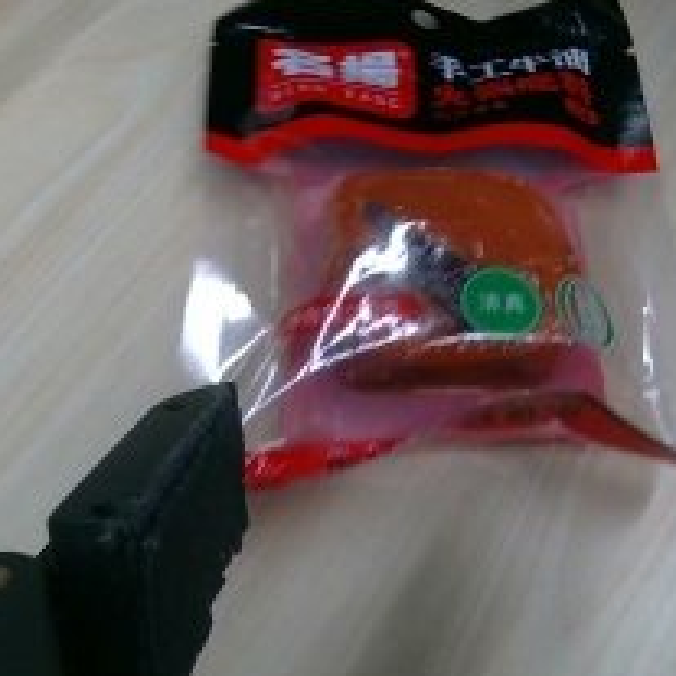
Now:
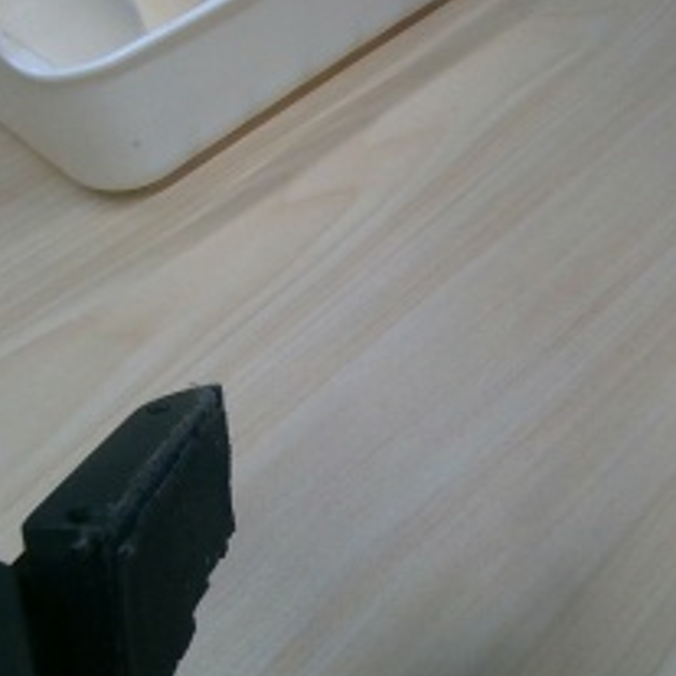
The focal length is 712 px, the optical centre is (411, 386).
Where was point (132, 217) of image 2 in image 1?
out of view
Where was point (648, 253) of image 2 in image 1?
hidden
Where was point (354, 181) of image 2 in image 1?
out of view
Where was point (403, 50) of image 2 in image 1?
out of view
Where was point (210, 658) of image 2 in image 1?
out of view
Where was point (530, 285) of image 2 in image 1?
hidden
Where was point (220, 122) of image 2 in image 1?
out of view
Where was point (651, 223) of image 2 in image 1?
hidden
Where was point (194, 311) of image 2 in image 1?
out of view
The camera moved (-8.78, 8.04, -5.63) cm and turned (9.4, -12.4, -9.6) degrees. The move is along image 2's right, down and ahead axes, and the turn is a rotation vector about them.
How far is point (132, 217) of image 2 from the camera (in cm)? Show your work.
In image 1: out of view, so can't triangulate
Depth by eye ~ 22.8 cm
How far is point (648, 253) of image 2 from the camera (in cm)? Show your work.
In image 1: hidden, so can't triangulate
Depth by eye ~ 21.2 cm
